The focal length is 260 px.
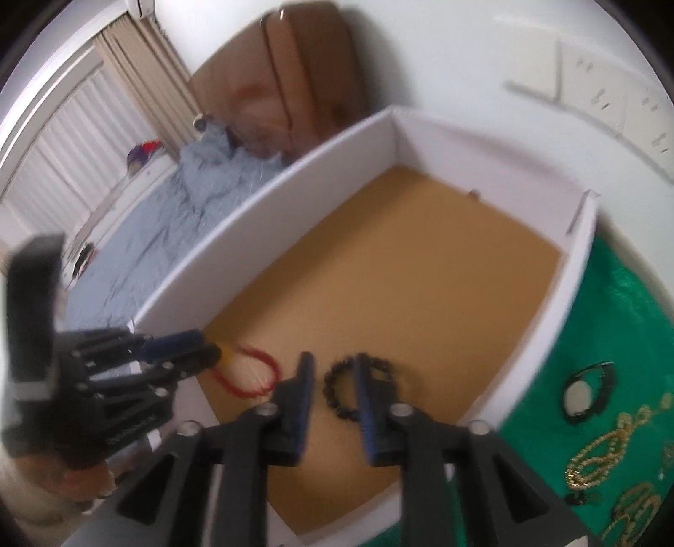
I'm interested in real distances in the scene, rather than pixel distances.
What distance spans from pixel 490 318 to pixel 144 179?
9.955ft

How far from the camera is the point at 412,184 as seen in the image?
0.34 m

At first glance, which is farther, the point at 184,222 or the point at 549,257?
the point at 184,222

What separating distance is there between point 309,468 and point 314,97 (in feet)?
1.61

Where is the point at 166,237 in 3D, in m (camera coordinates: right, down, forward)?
(-0.790, -0.252, 1.031)

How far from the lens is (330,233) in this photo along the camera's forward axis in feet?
1.11

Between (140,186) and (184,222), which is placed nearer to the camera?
(184,222)

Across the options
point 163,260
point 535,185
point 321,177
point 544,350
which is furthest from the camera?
point 163,260

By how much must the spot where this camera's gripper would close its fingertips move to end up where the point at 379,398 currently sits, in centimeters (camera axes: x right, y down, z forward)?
(1.6, 0.2, -4.4)

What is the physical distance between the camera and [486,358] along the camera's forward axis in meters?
0.21

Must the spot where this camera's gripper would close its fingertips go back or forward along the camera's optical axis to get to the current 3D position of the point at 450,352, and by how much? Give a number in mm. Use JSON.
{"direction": "forward", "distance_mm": 92}

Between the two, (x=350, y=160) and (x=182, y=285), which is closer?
(x=182, y=285)

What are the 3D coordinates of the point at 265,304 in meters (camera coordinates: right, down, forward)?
(-0.083, 0.018, 0.312)

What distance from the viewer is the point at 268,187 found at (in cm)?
27.8

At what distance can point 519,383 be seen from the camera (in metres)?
0.11

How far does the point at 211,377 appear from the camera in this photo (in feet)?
0.93

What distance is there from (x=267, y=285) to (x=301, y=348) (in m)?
0.10

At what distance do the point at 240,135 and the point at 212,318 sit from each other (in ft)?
3.14

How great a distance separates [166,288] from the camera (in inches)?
9.94

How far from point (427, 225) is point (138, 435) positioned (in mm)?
339

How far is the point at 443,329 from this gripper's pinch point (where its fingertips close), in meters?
0.15

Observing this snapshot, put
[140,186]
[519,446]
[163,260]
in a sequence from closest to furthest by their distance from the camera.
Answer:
[519,446]
[163,260]
[140,186]

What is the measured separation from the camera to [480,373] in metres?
0.20

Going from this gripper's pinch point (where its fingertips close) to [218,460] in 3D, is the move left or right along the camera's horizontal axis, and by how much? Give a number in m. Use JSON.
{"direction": "left", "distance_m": 0.038}

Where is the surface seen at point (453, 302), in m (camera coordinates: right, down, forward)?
(0.123, 0.012, 0.244)

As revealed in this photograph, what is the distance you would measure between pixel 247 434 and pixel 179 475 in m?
0.03

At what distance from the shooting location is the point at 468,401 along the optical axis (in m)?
0.19
